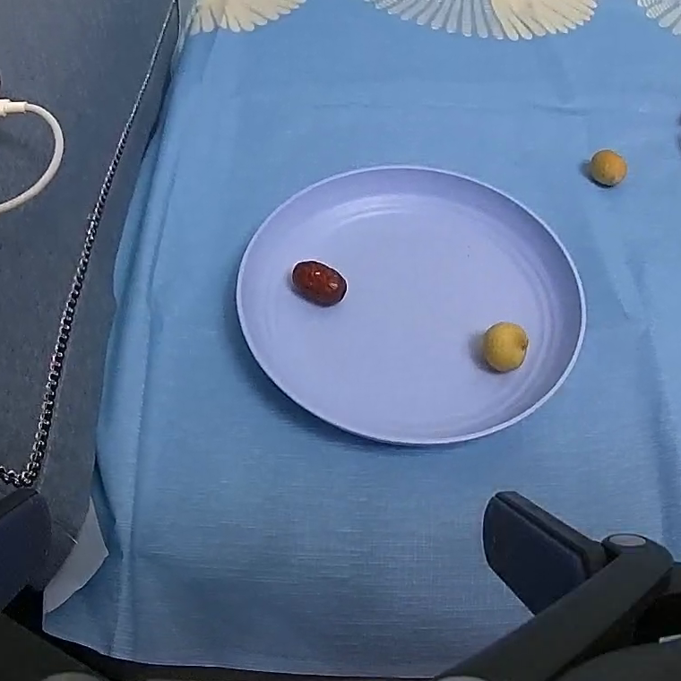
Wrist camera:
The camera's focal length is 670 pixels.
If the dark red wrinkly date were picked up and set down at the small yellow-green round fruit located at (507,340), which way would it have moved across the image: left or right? right
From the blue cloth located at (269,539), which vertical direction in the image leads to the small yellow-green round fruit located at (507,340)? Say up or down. up
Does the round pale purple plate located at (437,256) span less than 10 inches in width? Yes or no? Yes.
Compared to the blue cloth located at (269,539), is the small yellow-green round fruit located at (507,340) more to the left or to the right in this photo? right
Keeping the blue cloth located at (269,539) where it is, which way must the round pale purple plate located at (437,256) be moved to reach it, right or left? left
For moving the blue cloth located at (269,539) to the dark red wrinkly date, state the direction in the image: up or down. up
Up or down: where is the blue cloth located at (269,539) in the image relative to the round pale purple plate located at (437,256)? down
